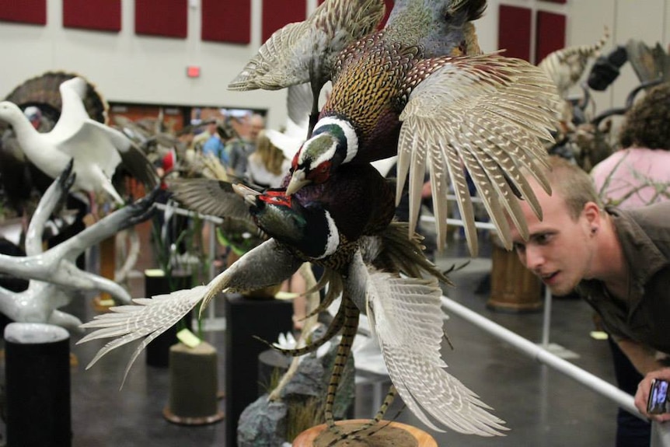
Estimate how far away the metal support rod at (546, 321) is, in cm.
415.2
